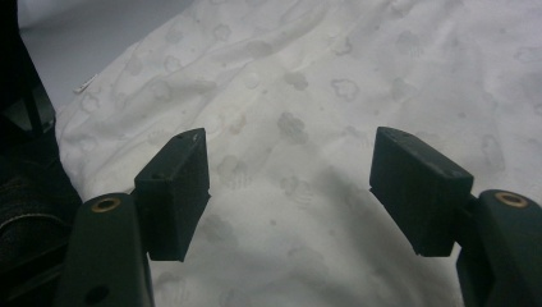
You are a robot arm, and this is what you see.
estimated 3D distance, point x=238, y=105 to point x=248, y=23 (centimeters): 9
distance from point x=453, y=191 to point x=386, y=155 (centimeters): 3
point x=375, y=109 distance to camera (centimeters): 15
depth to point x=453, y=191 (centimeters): 7
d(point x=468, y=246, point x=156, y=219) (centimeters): 8
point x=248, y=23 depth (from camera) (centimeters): 21
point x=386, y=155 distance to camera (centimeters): 9
